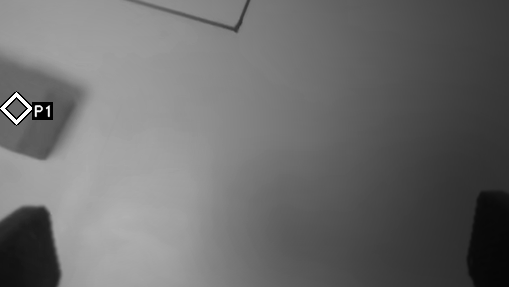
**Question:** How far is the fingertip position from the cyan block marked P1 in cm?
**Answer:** 18.8 centimetres.

